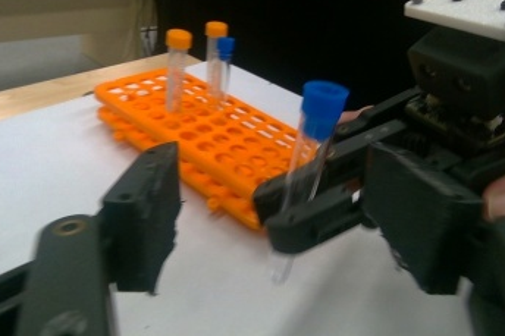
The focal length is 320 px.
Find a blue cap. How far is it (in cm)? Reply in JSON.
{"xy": [326, 94], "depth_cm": 11.4}
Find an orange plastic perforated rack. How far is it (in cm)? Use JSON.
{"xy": [235, 141], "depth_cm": 31.1}
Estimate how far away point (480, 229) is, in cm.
7.0
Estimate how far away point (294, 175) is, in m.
0.134
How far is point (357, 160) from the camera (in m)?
0.166
